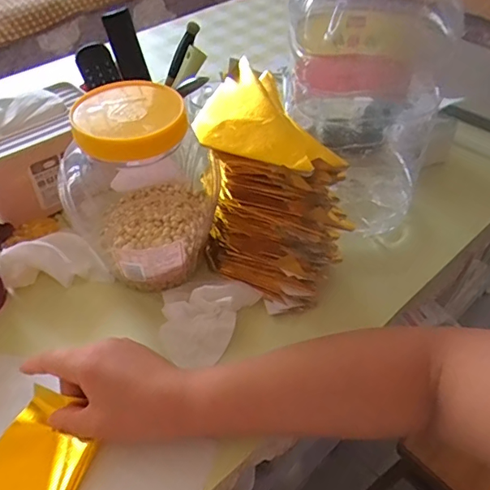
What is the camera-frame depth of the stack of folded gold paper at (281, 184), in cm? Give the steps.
Edges: (243, 55), (274, 313)
Actual size parallel to the image plane ≈ 26.1 cm
Size in pixels = √((274 − 243)² + (313 − 55)²) = 260 px
Focal length ≈ 480 px
Distance = focal length × actual size ÷ size in pixels = 480 × 26.1 ÷ 260 = 48.2 cm
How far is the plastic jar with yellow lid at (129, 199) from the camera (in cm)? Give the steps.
Edges: (140, 81), (140, 290)
Actual size parallel to the image plane ≈ 20.5 cm
Size in pixels = 290 − 81 = 209 px
Distance = focal length × actual size ÷ size in pixels = 480 × 20.5 ÷ 209 = 47.1 cm
